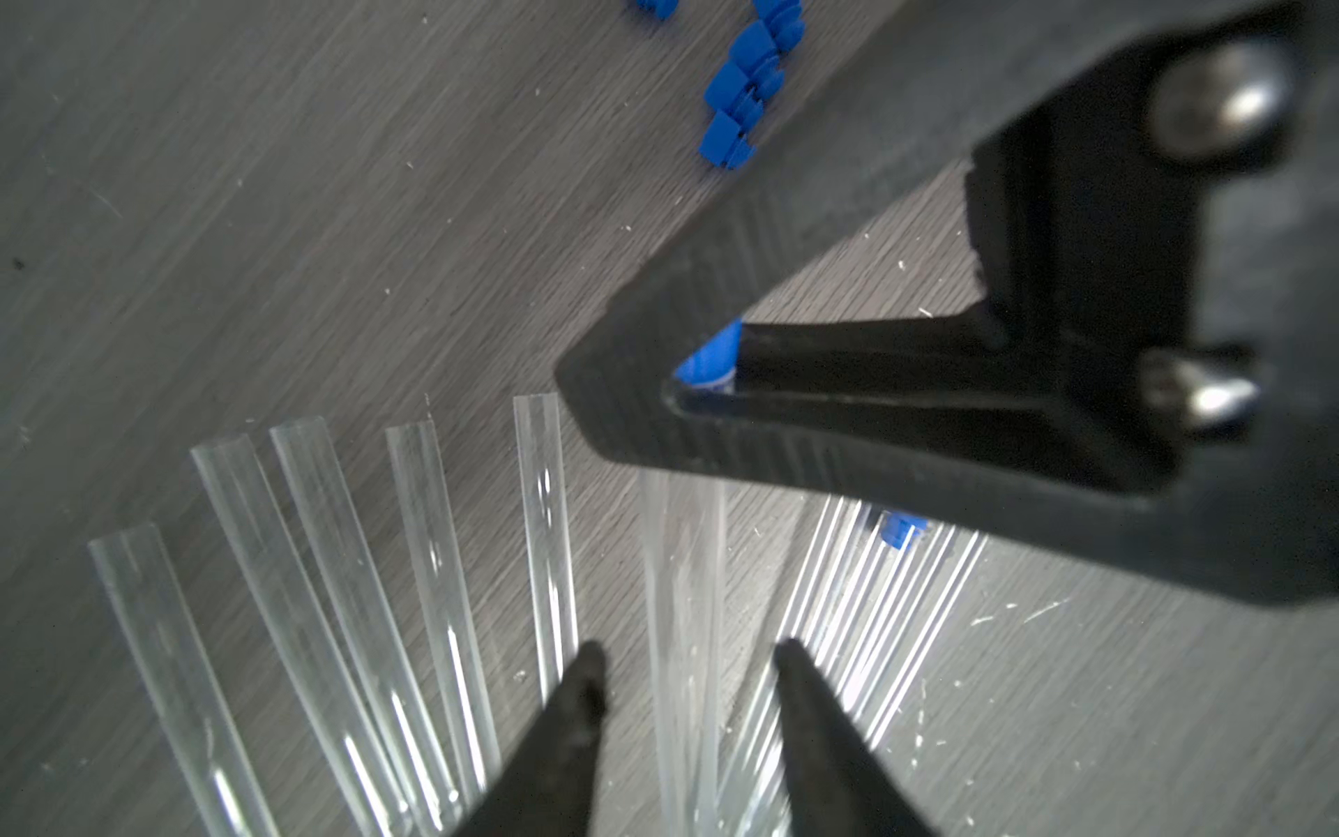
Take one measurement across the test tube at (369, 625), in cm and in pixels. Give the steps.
Physical size ≈ 1.9 cm
Edge pixels: (343, 635), (393, 617)
Size in pixels = sqrt((393 - 343)^2 + (635 - 617)^2) = 53 px
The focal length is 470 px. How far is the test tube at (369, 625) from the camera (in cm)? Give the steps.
Depth = focal length * physical size / size in pixels = 470 * 1.9 / 53 = 16.8 cm
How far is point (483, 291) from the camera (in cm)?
17.5
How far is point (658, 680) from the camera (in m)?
0.181
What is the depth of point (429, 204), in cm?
17.2
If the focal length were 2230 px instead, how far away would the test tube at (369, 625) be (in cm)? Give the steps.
Depth = focal length * physical size / size in pixels = 2230 * 1.9 / 53 = 79.9 cm
